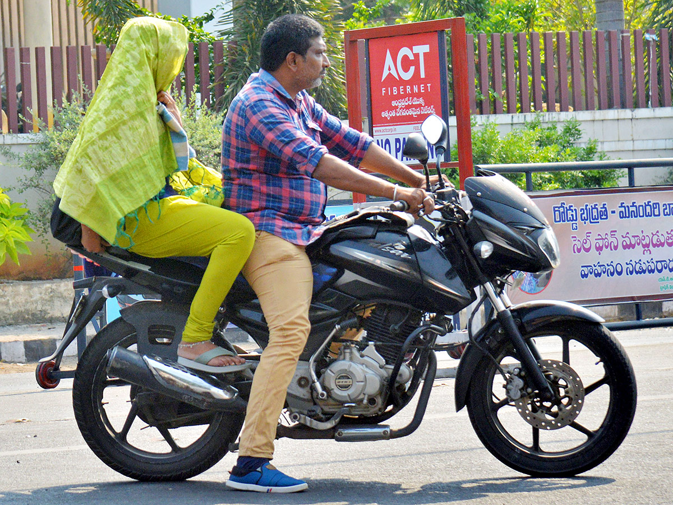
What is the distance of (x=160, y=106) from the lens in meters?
6.91

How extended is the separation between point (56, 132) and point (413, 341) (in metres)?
13.8

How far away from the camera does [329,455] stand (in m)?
8.41

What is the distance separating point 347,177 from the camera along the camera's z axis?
6.84m

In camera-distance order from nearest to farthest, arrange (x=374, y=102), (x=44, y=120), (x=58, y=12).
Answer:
(x=374, y=102), (x=44, y=120), (x=58, y=12)

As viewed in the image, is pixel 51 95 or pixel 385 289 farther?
pixel 51 95

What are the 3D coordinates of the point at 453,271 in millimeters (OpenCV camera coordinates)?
(485, 80, 7105)

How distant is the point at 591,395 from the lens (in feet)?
23.4

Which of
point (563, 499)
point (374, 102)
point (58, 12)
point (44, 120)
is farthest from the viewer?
point (58, 12)

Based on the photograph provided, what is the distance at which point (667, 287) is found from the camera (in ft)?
50.5

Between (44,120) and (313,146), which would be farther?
(44,120)

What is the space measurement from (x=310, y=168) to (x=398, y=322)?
0.77 m

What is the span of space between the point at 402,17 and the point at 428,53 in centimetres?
3275

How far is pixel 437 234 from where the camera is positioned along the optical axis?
7371 millimetres

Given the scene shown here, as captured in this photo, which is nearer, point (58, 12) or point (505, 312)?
point (505, 312)

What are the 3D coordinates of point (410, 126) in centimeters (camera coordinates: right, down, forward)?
(63, -106, 1445)

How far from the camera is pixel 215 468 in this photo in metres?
8.00

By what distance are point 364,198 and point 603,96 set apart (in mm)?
12660

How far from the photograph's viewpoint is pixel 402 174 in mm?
7625

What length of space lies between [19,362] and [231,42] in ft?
29.9

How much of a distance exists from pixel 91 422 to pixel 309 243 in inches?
47.3

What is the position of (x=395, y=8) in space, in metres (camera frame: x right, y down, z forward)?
(2.51, -10.42, 73.19)

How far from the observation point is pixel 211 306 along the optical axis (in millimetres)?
6937
